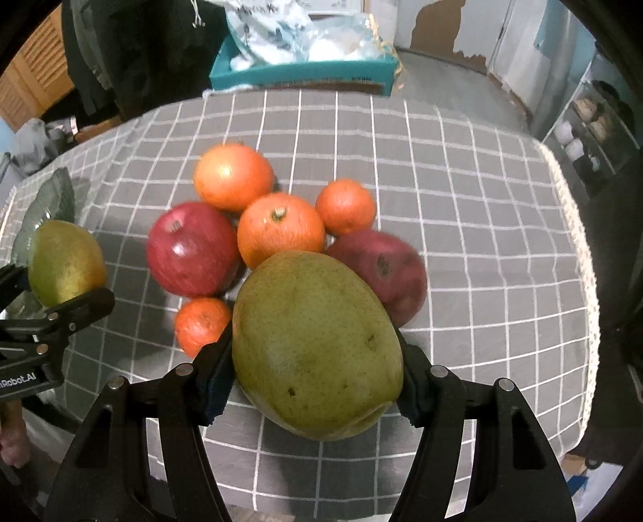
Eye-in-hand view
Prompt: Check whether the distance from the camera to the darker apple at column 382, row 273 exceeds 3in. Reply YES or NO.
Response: YES

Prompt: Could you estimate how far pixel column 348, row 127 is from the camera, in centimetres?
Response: Approximately 23.3cm.

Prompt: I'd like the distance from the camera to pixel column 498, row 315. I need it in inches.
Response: Roughly 6.6in.

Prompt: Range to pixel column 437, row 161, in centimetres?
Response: 22.2cm, roughly.

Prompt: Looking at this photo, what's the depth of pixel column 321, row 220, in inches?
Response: 6.7in, roughly.

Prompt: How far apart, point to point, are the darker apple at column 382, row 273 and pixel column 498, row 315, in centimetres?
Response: That's roughly 13.5cm.

